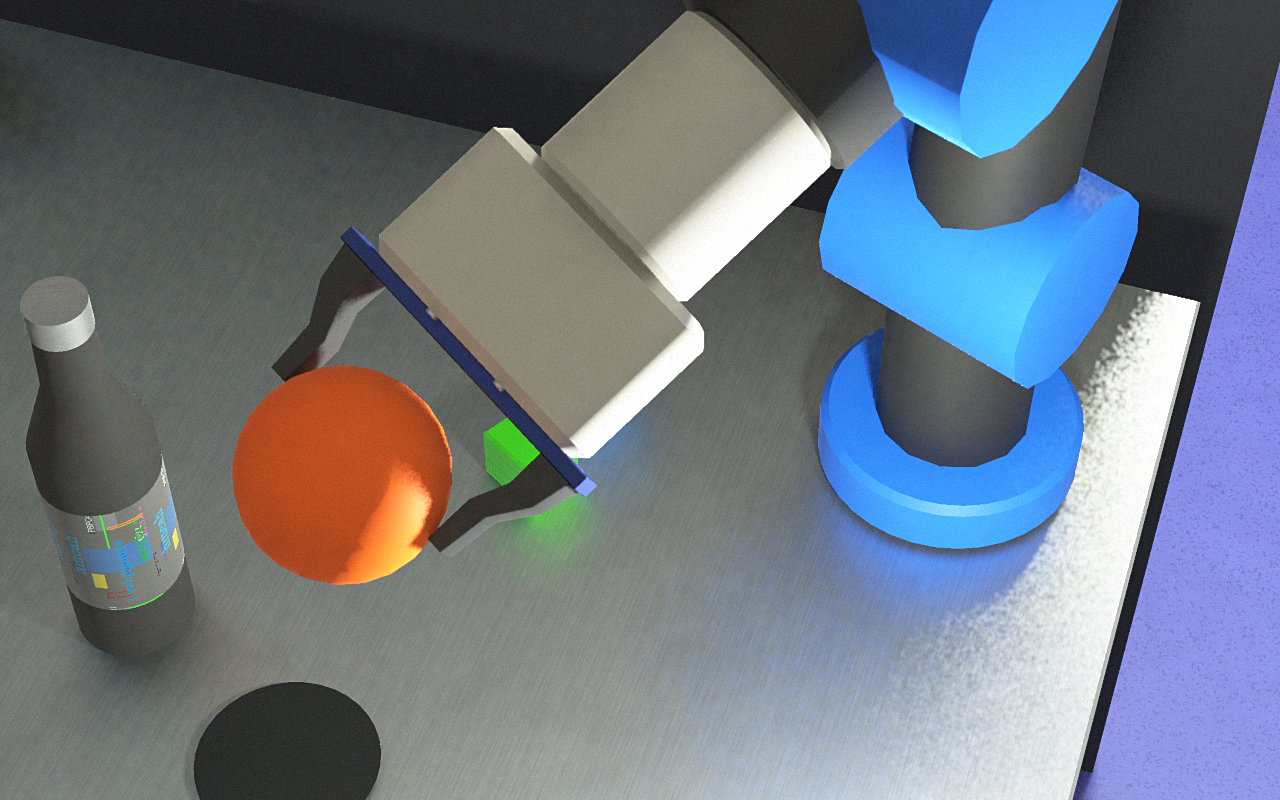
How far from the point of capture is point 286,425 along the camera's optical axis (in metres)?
0.804

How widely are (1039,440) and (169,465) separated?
463mm

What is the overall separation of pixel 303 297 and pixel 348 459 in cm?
61.0

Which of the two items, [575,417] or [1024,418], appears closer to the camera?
[575,417]

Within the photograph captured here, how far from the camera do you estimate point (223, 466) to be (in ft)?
4.311

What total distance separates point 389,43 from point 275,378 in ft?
1.416

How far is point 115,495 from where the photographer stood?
44.88 inches

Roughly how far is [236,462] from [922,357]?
48.6 cm

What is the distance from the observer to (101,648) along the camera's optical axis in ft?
4.052

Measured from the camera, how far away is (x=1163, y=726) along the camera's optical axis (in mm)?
2117

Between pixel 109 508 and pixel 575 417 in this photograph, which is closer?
pixel 575 417

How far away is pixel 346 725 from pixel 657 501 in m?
0.210

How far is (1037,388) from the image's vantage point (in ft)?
4.278

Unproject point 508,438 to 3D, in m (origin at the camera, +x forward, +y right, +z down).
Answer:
(1.281, -0.069, 0.020)

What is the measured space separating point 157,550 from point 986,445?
421 mm

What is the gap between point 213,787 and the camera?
3.870 ft

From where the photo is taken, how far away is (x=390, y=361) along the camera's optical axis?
1363 mm

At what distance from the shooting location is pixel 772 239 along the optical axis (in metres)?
1.425

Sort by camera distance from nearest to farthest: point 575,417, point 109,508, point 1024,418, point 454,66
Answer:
1. point 575,417
2. point 109,508
3. point 1024,418
4. point 454,66

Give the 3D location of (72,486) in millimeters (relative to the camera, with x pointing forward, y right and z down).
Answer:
(1130, -262, 40)

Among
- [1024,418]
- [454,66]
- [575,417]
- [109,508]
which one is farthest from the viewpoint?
[454,66]

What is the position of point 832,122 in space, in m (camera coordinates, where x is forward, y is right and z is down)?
(0.809, 0.064, -0.092)

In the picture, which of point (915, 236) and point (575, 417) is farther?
point (915, 236)
